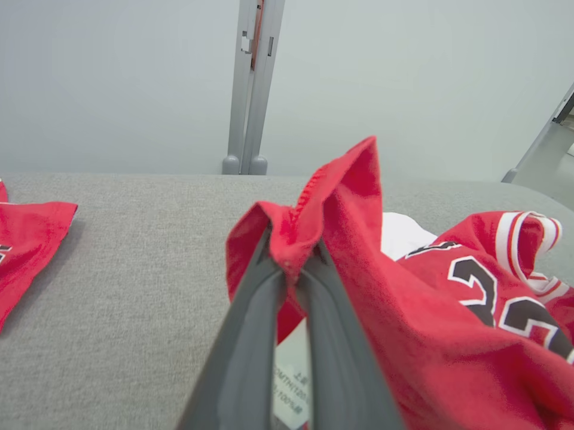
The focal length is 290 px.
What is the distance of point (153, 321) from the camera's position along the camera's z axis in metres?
0.200

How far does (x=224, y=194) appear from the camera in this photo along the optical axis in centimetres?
33.8

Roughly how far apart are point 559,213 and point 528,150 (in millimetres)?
636

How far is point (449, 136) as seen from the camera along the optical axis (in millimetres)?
840

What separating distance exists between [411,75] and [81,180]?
70.0cm

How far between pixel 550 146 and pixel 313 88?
306.4 centimetres

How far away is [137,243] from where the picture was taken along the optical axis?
25.0 centimetres

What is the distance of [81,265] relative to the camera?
22.2 cm

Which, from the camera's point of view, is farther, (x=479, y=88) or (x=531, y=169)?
(x=531, y=169)

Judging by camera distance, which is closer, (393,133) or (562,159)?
(393,133)

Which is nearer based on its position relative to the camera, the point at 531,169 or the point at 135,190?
the point at 135,190

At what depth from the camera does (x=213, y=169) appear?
2.253 ft

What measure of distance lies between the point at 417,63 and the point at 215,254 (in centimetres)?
67.1

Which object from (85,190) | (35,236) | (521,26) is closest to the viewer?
(35,236)

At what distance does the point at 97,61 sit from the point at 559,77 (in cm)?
119.2

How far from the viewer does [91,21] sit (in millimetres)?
453

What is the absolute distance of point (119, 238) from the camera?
0.820 ft

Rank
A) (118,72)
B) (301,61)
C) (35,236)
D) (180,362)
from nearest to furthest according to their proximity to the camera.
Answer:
(180,362) → (35,236) → (118,72) → (301,61)

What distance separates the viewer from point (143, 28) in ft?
1.579

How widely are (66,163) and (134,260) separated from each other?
49.9 centimetres

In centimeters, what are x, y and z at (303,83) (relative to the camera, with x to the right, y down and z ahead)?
(3.6, -28.3, 62.1)

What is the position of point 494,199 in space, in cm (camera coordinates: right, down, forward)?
(34.1, -2.6, 48.0)

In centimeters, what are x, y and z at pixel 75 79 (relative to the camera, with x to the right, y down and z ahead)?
(-37.8, -24.3, 49.5)
